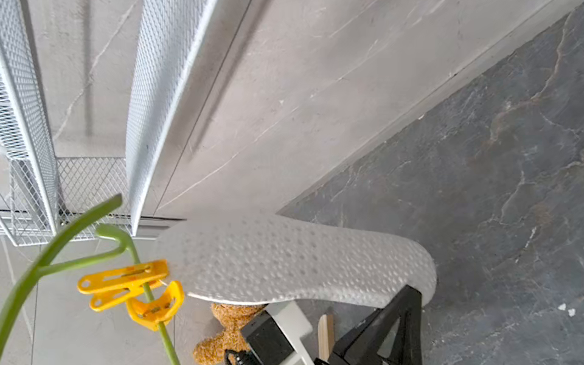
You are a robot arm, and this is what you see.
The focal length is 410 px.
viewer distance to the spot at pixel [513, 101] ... 36.5 cm.
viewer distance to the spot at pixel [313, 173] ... 65.6 cm.
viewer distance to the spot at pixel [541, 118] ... 34.0 cm.
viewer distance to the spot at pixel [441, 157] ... 43.3 cm.
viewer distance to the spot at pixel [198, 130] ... 52.1 cm.
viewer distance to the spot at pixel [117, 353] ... 77.1 cm.
